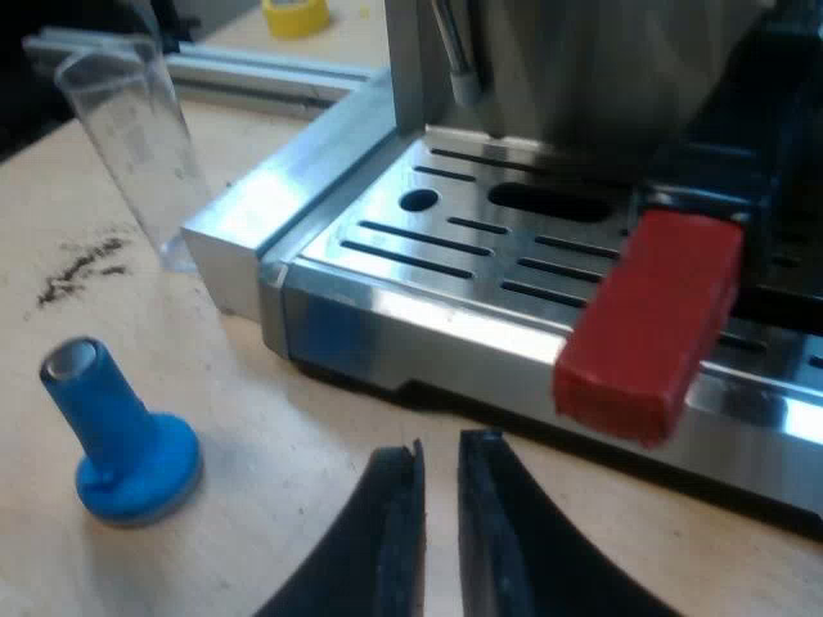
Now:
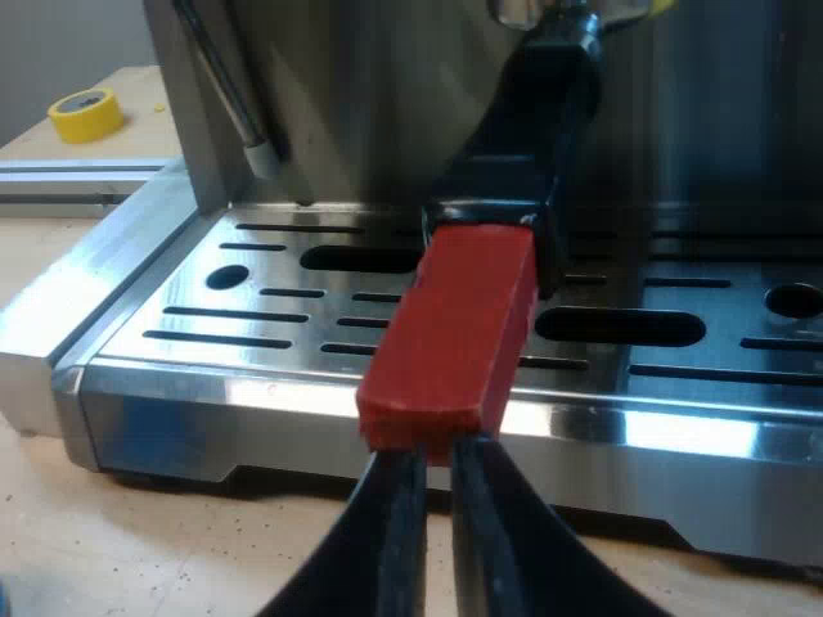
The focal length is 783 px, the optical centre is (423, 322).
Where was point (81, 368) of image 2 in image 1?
[284, 265]
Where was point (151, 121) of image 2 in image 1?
[355, 25]
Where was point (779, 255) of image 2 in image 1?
out of view
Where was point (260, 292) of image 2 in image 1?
[447, 219]
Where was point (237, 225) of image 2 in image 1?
[431, 149]
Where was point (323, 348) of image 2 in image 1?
[502, 285]
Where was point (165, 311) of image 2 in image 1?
[360, 224]
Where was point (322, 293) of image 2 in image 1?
[505, 230]
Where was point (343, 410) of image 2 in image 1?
[515, 347]
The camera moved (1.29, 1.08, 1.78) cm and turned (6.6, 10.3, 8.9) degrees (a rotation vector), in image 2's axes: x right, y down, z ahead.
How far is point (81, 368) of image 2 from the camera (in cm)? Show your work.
In image 1: (284, 265)
Lens distortion: small
With the camera's turn undone = (284, 265) rotated by (-6.6, -10.3, -8.9) degrees = (132, 389)
Parallax in x = 132 − 81 = 51 px
Pixels from centre = 132 − 423 = -291 px
Depth = (focal length × move right − pixels from centre × move ahead) / parallax = (783 × 1.29 − (-291) × 1.78) / 51 = (1010.07 − (-517.98)) / 51 = 1528.05 / 51 = 30.0 cm
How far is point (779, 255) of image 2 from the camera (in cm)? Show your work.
In image 1: out of view, so can't triangulate
Depth ≈ 28.6 cm
